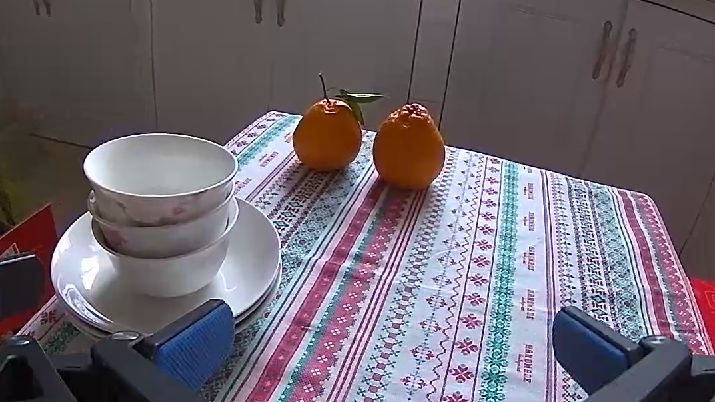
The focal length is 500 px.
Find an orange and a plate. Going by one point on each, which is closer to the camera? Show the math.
Orange: at (410, 146), depth ≈ 53.2 cm
Plate: at (102, 302), depth ≈ 31.6 cm
Compare the depths: 31.6 < 53.2
Closer: plate
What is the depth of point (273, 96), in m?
1.277
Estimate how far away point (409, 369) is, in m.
0.344
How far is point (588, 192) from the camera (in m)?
0.623
